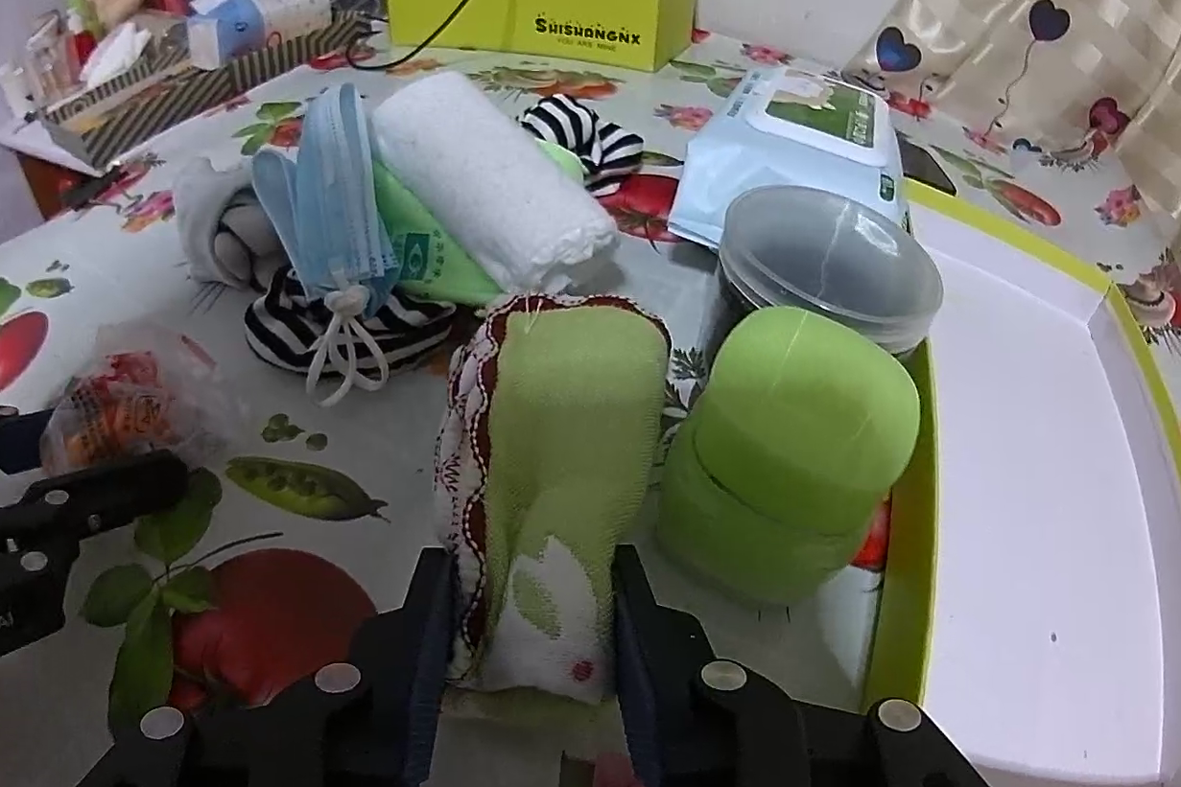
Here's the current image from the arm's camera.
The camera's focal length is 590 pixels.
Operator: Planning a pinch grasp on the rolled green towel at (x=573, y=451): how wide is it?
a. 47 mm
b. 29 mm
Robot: a
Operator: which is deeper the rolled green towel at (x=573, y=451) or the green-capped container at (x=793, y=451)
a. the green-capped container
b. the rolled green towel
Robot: b
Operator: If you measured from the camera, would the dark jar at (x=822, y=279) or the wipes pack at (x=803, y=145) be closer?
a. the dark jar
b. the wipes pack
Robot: a
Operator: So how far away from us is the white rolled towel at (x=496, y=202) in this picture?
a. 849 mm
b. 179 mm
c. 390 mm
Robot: b
